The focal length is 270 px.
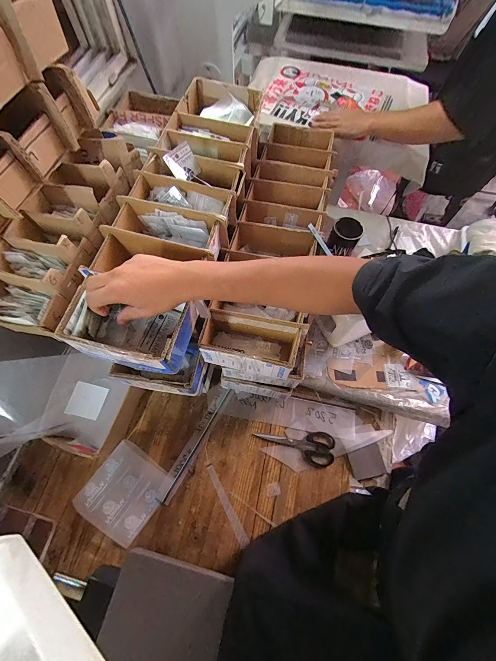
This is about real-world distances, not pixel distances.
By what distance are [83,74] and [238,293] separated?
0.774m

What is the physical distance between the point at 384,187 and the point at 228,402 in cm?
188.0

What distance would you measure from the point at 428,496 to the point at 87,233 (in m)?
0.582

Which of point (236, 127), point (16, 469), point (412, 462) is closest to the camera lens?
point (236, 127)

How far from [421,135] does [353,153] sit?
0.192m

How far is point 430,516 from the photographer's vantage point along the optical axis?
29.0 centimetres

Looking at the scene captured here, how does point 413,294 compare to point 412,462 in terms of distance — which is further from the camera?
point 412,462

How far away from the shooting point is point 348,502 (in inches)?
22.14

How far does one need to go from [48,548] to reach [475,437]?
745 millimetres

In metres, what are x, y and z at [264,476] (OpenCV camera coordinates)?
(0.037, 0.320, 0.600)

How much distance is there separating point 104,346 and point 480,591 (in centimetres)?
43.7

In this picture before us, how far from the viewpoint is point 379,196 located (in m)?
1.854

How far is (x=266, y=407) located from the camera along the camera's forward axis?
0.652 m

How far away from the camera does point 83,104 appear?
0.438 meters

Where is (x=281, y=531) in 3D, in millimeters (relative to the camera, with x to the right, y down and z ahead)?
(67, 402, 546)

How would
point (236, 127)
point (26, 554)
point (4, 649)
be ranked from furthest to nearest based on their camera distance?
point (236, 127) > point (26, 554) > point (4, 649)

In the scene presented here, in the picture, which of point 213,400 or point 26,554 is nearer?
point 26,554

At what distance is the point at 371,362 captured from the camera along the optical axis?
67.2cm

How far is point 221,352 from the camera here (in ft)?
1.397

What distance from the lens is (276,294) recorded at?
349mm

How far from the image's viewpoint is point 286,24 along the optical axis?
111.1 cm

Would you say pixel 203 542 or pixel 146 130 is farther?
pixel 146 130

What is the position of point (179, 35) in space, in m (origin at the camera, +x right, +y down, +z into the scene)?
(-0.202, -0.869, 0.804)
